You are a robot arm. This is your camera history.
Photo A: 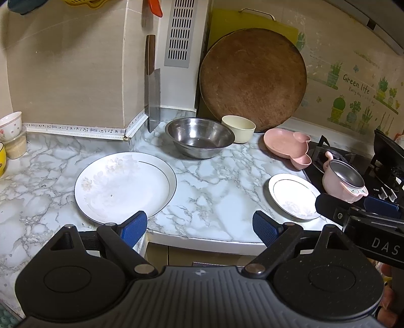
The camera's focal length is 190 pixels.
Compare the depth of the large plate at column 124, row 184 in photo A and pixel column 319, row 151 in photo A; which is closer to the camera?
Going with the large plate at column 124, row 184 in photo A.
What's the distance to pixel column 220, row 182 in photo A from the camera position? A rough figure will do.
Looks like 44cm.
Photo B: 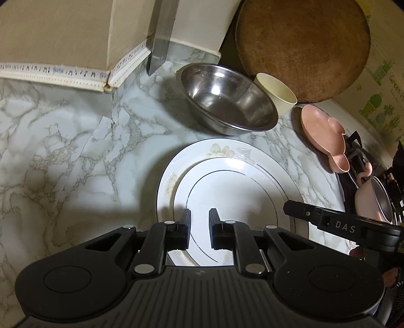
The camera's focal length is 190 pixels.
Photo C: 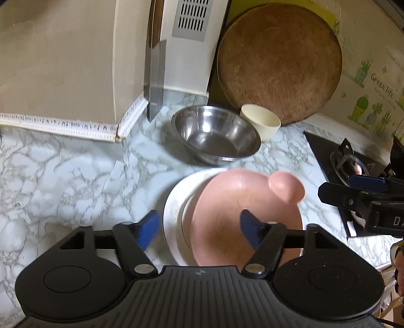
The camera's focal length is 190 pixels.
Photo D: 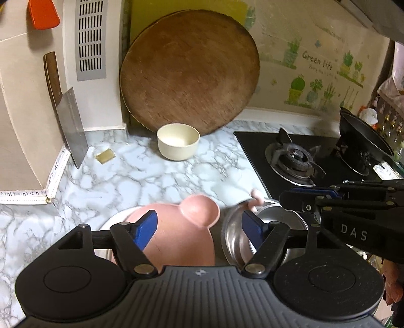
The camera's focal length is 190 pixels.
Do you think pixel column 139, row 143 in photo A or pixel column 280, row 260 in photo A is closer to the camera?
The nearer one is pixel column 280, row 260 in photo A.
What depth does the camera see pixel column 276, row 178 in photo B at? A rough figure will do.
Roughly 26cm.
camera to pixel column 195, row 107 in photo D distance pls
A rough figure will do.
52cm from the camera.
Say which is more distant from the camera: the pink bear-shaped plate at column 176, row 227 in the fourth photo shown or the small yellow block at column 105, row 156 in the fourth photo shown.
The small yellow block, I'd say.
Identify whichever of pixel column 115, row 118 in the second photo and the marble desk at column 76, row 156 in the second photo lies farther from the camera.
Pixel column 115, row 118 in the second photo is the farther one.
